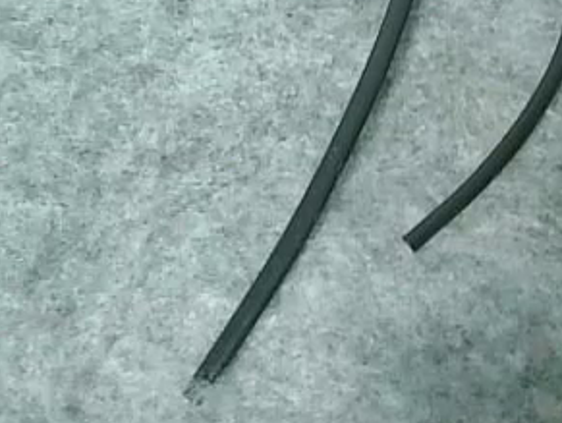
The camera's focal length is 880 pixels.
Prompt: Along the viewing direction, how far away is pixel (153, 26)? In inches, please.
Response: About 6.8 in.

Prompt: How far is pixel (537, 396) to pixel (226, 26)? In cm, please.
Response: About 8.9 cm.

